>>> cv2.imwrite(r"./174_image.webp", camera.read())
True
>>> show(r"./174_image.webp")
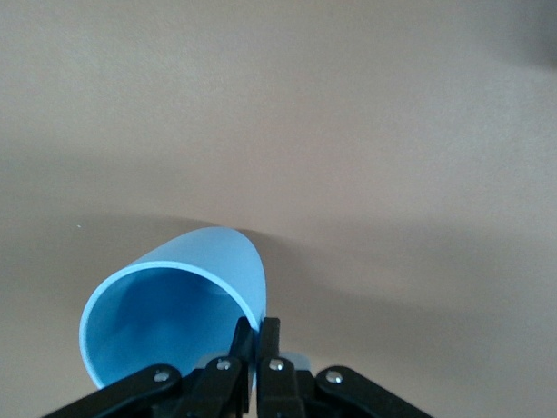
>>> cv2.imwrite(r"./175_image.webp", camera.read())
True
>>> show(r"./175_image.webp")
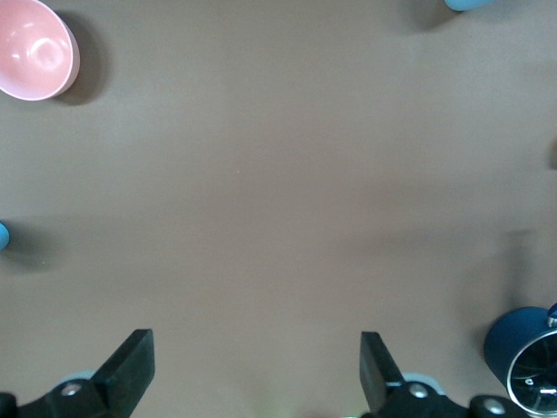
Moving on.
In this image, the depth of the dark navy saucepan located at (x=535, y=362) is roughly 59.7 centimeters.
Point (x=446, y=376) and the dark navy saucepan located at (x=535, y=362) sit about 15.2 centimeters from each other.
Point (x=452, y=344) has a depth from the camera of 64.8 centimeters.
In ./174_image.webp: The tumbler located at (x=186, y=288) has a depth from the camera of 23.5 centimeters.
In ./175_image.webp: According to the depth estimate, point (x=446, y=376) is 66.6 centimeters from the camera.
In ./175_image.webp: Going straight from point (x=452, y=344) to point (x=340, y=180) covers 38.4 centimeters.
